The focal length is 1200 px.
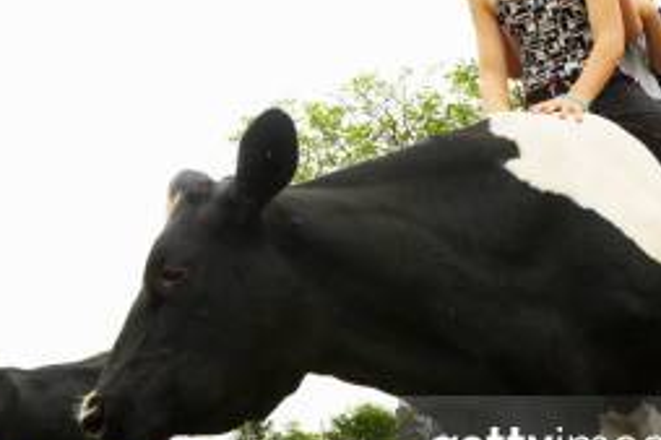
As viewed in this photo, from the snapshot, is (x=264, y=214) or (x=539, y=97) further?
(x=539, y=97)

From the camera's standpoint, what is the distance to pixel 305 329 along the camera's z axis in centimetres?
372

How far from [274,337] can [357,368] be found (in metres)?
0.31

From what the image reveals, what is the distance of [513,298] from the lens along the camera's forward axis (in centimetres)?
379

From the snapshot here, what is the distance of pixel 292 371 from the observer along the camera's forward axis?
3.73 m

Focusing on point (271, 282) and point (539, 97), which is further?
point (539, 97)

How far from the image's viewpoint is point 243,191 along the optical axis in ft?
12.1

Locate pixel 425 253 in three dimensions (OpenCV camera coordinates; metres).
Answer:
(0.30, 0.11, 3.80)

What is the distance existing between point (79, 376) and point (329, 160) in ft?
64.2

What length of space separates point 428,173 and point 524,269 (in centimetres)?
49

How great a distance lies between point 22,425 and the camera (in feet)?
34.6

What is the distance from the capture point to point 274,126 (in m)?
3.69

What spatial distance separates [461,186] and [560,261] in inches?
16.5

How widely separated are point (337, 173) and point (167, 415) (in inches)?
41.7

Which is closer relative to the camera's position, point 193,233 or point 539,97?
point 193,233

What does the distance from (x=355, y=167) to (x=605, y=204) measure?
2.70 ft

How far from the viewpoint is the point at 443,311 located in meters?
3.77

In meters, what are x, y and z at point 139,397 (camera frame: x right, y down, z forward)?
(-0.57, 0.53, 3.53)

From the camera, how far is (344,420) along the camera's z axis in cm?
3861

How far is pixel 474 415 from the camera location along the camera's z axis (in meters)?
3.89

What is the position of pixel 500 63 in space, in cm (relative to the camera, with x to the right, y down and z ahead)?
(67, -61, 482)
